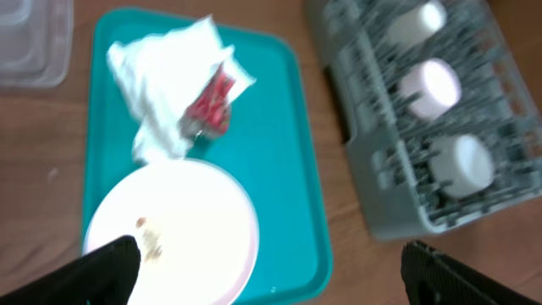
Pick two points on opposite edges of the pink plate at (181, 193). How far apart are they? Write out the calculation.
Actual span ≈ 18.6 cm
Opposite edges: (86, 233), (257, 231)
Span in the image = √((257 − 86)² + (233 − 231)²) = 171 px
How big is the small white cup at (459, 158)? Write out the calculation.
Actual span ≈ 10.6 cm
Opposite edges: (450, 136), (473, 193)
Span in the image = √((473 − 450)² + (193 − 136)²) = 61 px
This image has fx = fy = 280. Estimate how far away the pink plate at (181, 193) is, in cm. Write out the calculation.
Depth = focal length × actual span ÷ span in the image = 280 × 18.6 ÷ 171 = 30.5 cm
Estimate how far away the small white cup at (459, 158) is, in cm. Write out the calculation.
Depth = focal length × actual span ÷ span in the image = 280 × 10.6 ÷ 61 = 48.7 cm
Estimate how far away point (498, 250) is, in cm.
58.2
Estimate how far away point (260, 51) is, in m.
0.467
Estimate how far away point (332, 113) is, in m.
0.498
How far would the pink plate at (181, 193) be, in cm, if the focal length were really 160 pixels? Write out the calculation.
Depth = focal length × actual span ÷ span in the image = 160 × 18.6 ÷ 171 = 17.4 cm
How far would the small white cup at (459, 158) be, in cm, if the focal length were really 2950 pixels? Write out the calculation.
Depth = focal length × actual span ÷ span in the image = 2950 × 10.6 ÷ 61 = 512.6 cm
